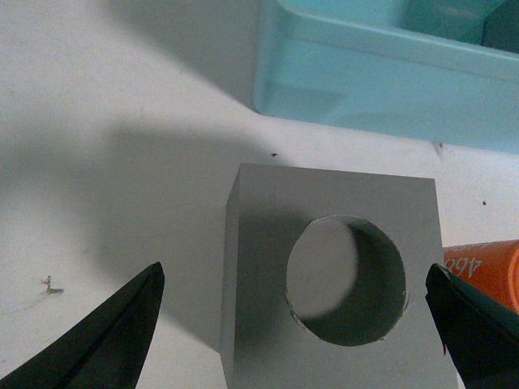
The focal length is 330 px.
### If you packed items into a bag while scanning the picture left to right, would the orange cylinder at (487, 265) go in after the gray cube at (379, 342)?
yes

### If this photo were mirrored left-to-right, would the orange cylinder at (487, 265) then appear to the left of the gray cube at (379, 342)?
yes

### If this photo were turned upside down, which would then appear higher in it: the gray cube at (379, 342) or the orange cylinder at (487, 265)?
the gray cube

